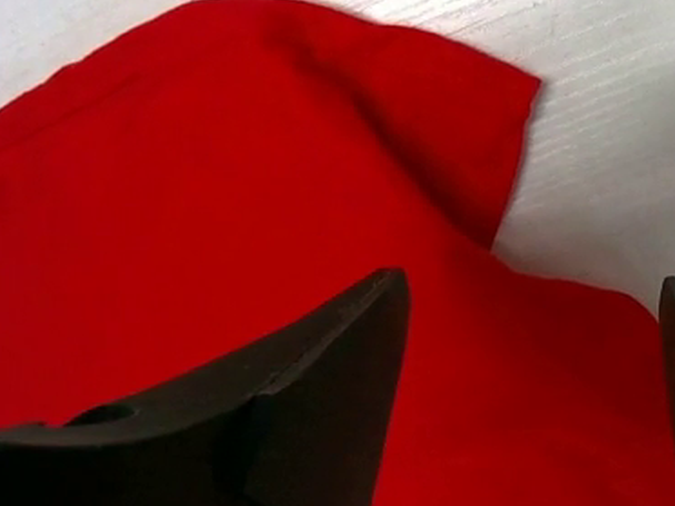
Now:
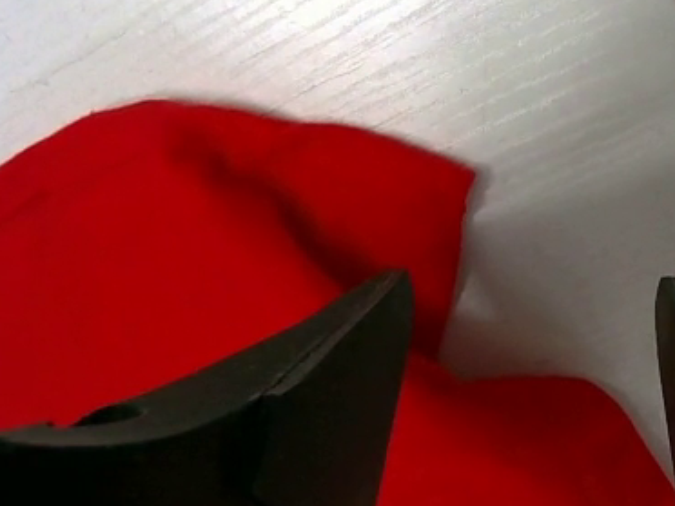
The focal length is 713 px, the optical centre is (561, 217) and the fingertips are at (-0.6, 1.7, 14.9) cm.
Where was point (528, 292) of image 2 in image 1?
[580, 201]
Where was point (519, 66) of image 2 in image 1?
out of view
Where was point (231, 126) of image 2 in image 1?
[318, 22]
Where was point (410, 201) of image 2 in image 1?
[477, 105]
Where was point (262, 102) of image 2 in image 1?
[349, 3]
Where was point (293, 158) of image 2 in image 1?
[372, 58]
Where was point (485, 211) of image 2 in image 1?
[546, 120]
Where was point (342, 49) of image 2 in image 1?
out of view
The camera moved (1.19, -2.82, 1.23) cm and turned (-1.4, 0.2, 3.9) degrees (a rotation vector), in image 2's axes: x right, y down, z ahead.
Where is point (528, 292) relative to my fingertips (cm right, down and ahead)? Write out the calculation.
Same point in image 1: (580, 201)
Lens distortion: small
Without the rotation = (580, 201) rotated by (1.4, -0.2, -3.9) degrees = (576, 182)
Parallax in y = 182 - 292 = -110 px
Pixels from centre = 182 - 217 = -35 px
Depth = (focal length * move down - pixels from centre * move ahead) / parallax = (713 * (-2.82) - (-35) * 1.23) / (-110) = (-2010.66 - (-43.05)) / (-110) = -1967.61 / (-110) = 17.9 cm
Right of the camera = (x - centre x) * depth / focal length = (528 - 561) * 17.9 / 713 = -0.8 cm
Down from the camera = (y - centre y) * depth / focal length = (292 - 217) * 17.9 / 713 = 1.9 cm
Offset = (right, down, depth) - fingertips = (-0.8, 1.9, 17.9) - (-0.6, 1.7, 14.9) = (-0.2, 0.2, 3.0) cm
Would the fingertips close on that exact spot? no
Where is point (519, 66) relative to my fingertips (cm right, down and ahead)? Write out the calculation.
Same point in image 1: out of view, so can't triangulate
Depth by eye: about 16.4 cm
Right of the camera = (x - centre x) * depth / focal length = (519 - 561) * 16.4 / 713 = -1.0 cm
Down from the camera = (y - centre y) * depth / focal length = (66 - 217) * 16.4 / 713 = -3.5 cm
Offset = (right, down, depth) - fingertips = (-1.0, -3.5, 16.4) - (-0.6, 1.7, 14.9) = (-0.4, -5.2, 1.5) cm
Would the fingertips close on that exact spot? no
